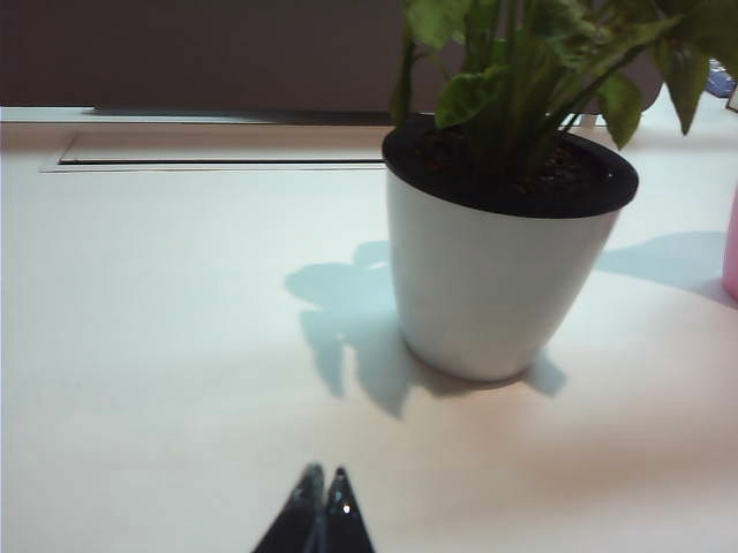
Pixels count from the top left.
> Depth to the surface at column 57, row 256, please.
39.7 cm
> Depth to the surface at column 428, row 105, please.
70.4 cm
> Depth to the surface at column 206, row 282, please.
38.2 cm
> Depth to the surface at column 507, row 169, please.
26.1 cm
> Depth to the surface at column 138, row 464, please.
25.2 cm
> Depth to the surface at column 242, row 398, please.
29.2 cm
